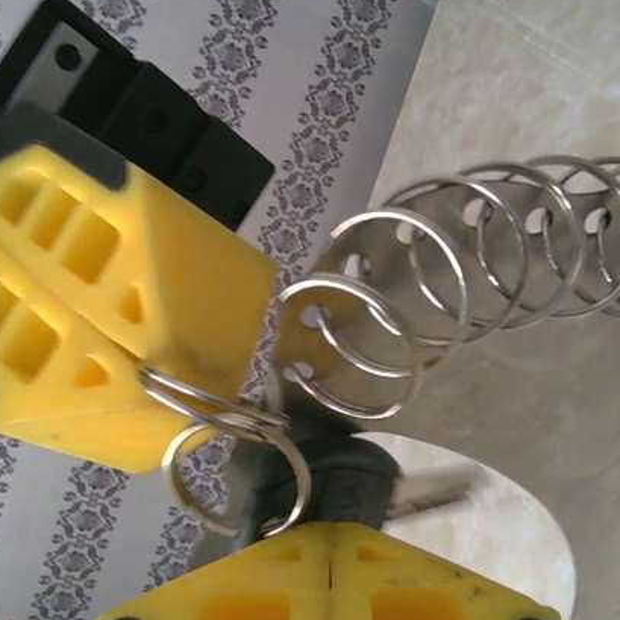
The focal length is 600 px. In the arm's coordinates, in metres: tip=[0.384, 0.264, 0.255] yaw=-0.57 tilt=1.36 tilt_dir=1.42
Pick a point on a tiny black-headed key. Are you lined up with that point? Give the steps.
Tiny black-headed key: at (340, 482)
Spot straight below the gripper: (333, 553)
Gap right in the picture ≈ 0.009 m
Gap up in the picture ≈ 0.008 m
Picture right, in the arm's axes = (cos(yaw), sin(yaw)) = (cos(-0.57), sin(-0.57)) = (0.842, -0.540)
Picture up, in the arm's axes = (-sin(yaw), cos(yaw)) = (0.540, 0.842)
Move = gap right × picture right + gap up × picture up = 0.009 × (0.842, -0.540) + 0.008 × (0.540, 0.842) = (0.012, 0.002) m
Target = tip + move = (0.384, 0.264) + (0.012, 0.002) = (0.396, 0.266) m
Length of the move = √(0.012² + 0.002²) = 0.012 m
Lined up (within 0.02 m)? 0.012 < 0.02, so yes
